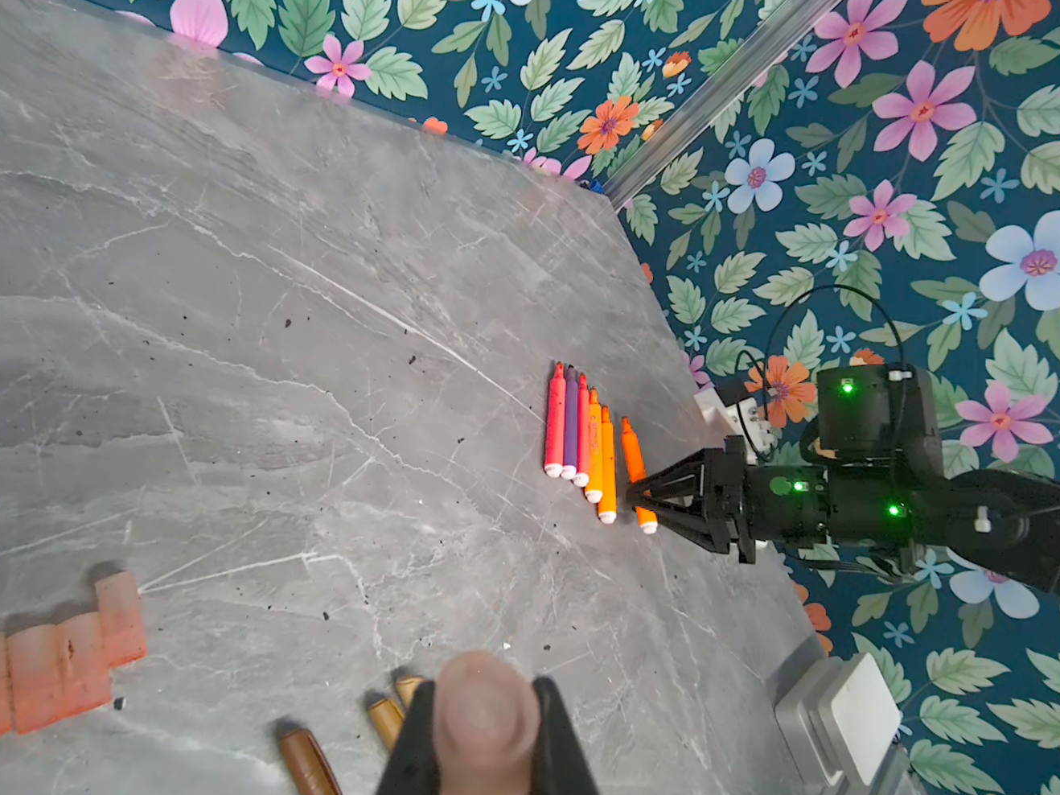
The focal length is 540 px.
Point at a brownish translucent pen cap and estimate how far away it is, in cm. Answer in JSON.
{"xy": [486, 704], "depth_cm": 7.9}
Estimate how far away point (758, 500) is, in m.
0.421
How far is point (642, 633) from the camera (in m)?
0.461
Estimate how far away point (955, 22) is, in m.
0.567
